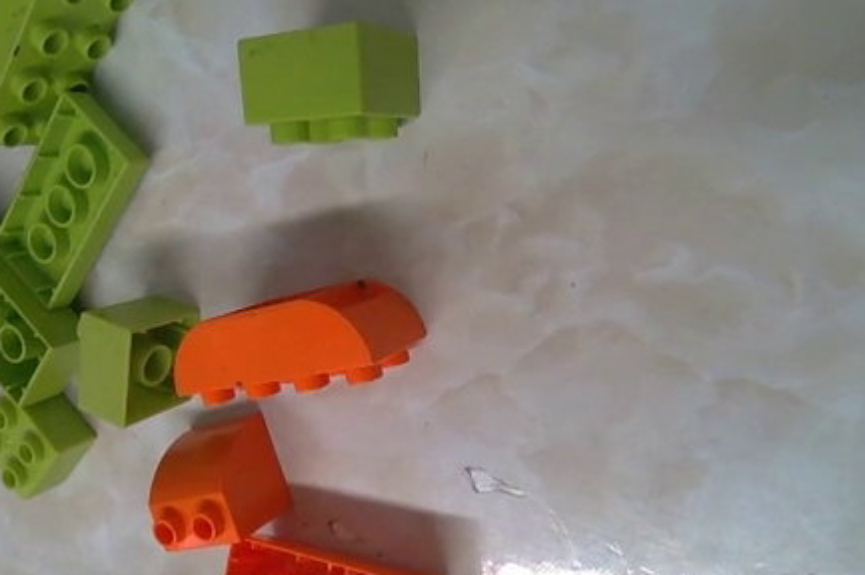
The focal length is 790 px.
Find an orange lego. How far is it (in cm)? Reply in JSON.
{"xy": [354, 330], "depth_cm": 18.6}
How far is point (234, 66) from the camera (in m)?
0.218
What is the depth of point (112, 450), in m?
0.285
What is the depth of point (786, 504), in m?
0.181
